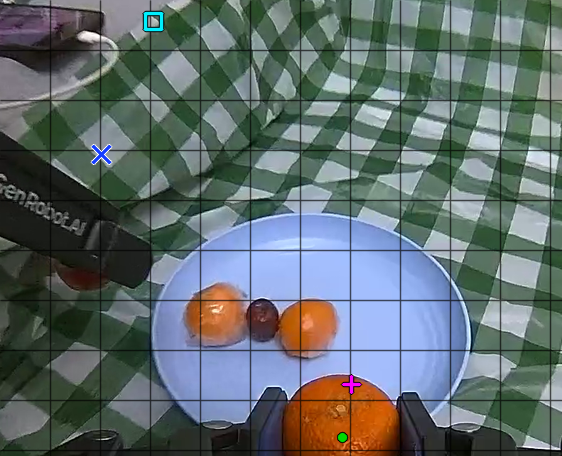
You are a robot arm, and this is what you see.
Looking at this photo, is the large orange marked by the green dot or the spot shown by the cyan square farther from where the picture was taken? the spot shown by the cyan square
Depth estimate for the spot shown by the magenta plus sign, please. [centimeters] 13.3 cm
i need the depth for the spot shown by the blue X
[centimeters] 37.9 cm
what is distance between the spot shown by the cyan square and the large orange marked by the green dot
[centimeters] 42.0 cm
